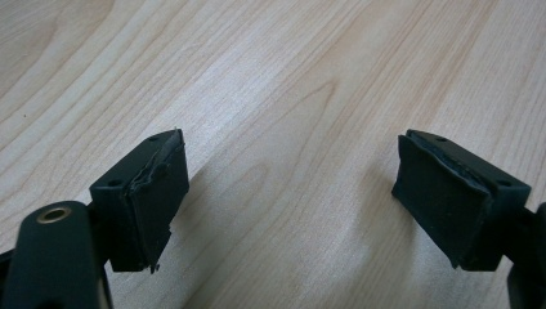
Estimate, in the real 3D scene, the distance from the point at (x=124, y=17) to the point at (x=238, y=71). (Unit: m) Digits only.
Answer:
0.068
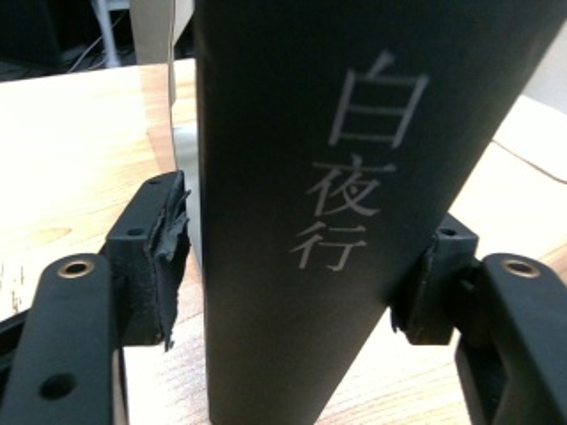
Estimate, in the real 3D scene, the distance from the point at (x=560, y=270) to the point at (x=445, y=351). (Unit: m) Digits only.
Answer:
0.089
